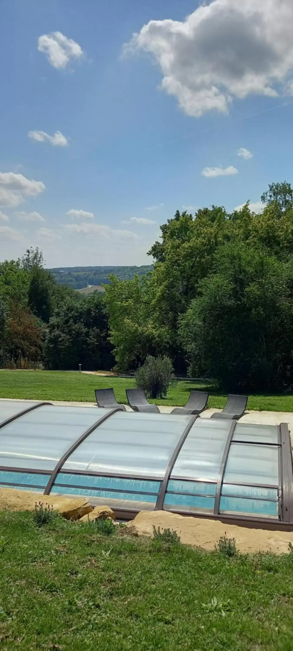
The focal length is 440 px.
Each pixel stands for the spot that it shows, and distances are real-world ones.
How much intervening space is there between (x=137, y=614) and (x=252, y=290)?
17.4 m

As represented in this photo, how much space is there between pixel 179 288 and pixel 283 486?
81.6ft

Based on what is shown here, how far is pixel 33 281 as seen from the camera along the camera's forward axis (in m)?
58.5

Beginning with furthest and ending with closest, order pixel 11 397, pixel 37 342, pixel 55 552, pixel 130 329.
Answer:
pixel 37 342 > pixel 130 329 > pixel 11 397 > pixel 55 552

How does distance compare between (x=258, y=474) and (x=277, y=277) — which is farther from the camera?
(x=277, y=277)

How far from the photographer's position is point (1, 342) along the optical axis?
1425 inches

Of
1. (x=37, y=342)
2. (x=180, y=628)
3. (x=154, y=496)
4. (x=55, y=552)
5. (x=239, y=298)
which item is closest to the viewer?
(x=180, y=628)

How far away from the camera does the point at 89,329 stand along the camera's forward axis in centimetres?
4225

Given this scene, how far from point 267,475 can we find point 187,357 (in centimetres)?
2489

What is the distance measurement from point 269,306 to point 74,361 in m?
25.2

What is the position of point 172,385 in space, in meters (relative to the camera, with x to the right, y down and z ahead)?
(1.08, 2.55, 18.77)

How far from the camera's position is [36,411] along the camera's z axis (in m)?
9.09

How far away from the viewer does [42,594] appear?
3566 millimetres

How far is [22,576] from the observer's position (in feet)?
12.6

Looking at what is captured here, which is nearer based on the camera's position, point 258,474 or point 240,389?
point 258,474

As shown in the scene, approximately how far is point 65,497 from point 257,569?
323 centimetres

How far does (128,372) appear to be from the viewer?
3706 centimetres

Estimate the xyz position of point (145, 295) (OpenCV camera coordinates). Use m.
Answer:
(-0.06, -2.47, 36.31)

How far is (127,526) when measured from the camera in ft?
17.7

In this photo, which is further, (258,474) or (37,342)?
(37,342)

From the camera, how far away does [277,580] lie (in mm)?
3902

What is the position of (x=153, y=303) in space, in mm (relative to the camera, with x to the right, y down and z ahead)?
(501, -1581, 31469)

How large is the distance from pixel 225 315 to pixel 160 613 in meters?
17.5
